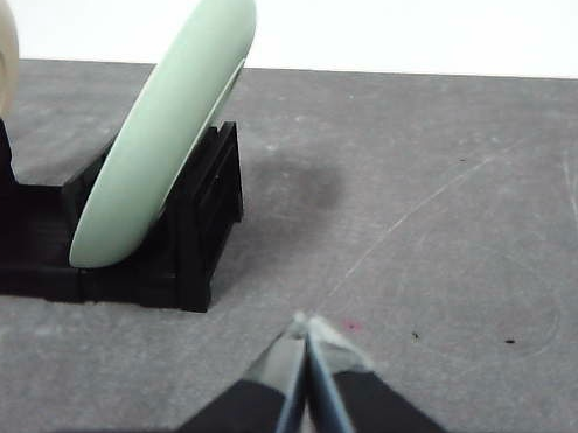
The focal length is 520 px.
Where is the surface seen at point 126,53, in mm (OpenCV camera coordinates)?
(-235, -237, 783)

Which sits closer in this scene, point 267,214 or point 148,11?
point 267,214

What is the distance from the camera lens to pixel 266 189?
45.6 centimetres

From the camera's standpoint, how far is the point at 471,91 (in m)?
0.666

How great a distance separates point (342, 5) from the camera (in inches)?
27.83

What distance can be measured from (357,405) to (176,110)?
0.185 m

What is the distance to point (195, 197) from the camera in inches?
11.64

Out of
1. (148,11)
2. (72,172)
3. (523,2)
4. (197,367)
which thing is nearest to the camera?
(197,367)

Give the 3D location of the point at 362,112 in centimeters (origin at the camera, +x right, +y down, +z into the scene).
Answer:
(8.5, -12.0, 60.9)

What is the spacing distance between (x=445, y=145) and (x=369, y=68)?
0.857 ft

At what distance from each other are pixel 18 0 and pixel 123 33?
0.150 m

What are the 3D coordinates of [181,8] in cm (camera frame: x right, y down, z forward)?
(-14.7, -28.6, 74.0)

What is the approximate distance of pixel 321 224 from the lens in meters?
0.405

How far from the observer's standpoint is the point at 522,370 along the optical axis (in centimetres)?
27.5

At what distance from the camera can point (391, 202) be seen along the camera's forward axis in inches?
16.96

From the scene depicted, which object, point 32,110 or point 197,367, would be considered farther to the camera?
point 32,110

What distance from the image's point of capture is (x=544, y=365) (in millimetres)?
278

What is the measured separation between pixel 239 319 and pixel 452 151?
30.2cm

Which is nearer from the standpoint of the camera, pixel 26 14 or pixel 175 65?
pixel 175 65

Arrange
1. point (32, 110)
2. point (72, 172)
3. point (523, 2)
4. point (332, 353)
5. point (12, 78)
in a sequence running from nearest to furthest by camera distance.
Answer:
point (332, 353) < point (12, 78) < point (72, 172) < point (32, 110) < point (523, 2)

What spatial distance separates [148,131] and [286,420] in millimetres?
172

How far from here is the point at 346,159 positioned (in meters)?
0.504

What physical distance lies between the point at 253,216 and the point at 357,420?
0.340 meters
